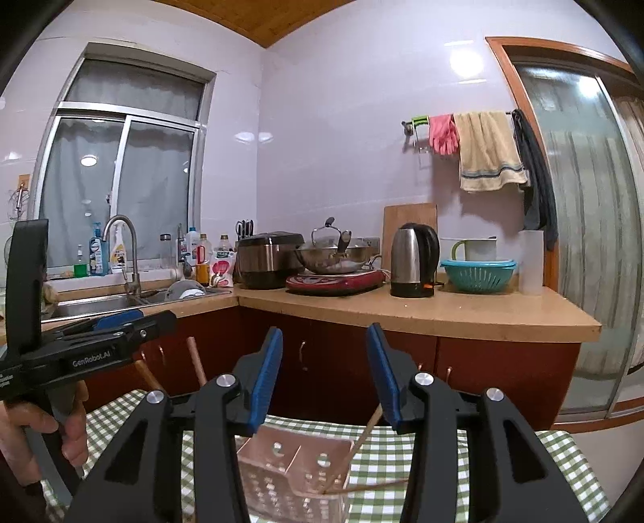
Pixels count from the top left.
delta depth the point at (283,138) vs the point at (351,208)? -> 0.25 m.
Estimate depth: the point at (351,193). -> 1.24 m.
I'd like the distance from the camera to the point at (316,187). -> 1.37 m.
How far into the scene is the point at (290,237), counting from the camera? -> 1.09 m.
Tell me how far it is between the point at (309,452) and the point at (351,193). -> 1.20 m.
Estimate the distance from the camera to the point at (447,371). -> 0.49 m.
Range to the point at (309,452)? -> 0.23 m.
